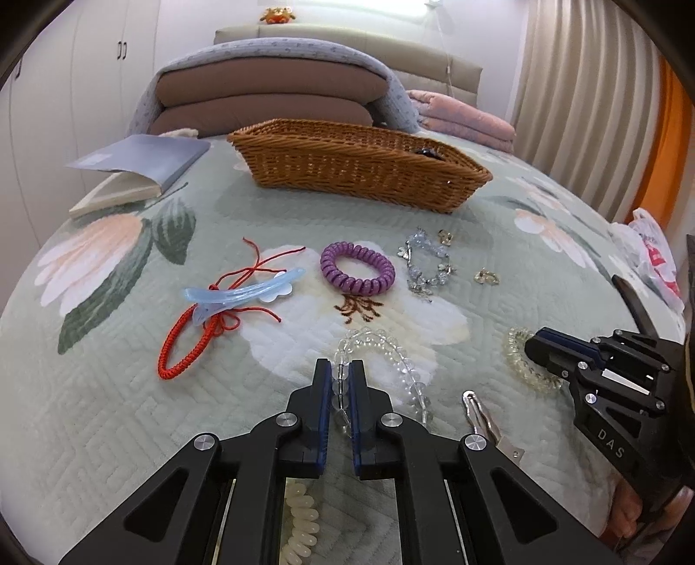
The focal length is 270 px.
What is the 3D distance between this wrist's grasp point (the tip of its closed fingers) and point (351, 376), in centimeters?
2.1

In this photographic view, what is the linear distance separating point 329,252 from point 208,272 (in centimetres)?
8.6

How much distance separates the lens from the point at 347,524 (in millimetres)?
78

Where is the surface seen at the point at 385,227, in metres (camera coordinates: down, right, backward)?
(-0.062, 0.039, -0.233)

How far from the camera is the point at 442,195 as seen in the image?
0.256 m

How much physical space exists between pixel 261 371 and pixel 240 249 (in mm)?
106

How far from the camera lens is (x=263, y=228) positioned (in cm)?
21.5

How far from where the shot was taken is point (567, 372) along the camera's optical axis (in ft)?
0.371

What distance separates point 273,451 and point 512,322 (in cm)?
17.9

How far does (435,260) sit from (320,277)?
0.326 feet

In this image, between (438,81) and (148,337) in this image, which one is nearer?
(148,337)

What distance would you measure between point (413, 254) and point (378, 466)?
0.575ft

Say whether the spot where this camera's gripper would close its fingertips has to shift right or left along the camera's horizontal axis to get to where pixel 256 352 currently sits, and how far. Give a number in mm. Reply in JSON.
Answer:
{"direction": "left", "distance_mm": 44}

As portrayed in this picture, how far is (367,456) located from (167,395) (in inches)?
3.93

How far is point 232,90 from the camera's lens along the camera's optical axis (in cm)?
48.2

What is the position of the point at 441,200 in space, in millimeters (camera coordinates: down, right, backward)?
(-105, 107, -263)

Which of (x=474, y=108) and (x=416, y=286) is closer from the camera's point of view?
(x=416, y=286)

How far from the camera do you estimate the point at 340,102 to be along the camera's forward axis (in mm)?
585

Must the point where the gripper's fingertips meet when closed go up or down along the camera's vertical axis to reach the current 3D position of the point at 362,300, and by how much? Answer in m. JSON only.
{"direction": "up", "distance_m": 0.033}

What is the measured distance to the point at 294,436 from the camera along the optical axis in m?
0.072

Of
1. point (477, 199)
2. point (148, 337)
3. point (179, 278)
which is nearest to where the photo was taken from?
point (148, 337)

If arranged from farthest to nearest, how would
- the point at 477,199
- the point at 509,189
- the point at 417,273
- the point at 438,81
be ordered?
the point at 438,81, the point at 509,189, the point at 477,199, the point at 417,273

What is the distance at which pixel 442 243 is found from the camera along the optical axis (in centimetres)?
23.2

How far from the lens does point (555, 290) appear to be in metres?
0.206

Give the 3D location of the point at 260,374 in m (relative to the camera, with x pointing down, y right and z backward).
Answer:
(0.037, -0.039, -0.122)

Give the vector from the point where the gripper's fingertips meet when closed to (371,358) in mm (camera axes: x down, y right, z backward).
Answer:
(-3, 15, -6)

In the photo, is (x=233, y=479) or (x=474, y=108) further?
(x=474, y=108)
